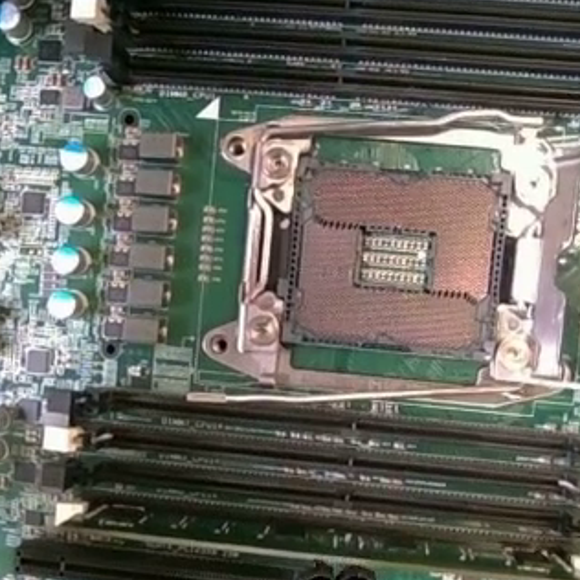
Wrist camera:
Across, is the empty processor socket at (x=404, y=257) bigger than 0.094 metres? no
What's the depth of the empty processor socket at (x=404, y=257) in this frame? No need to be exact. 20 centimetres
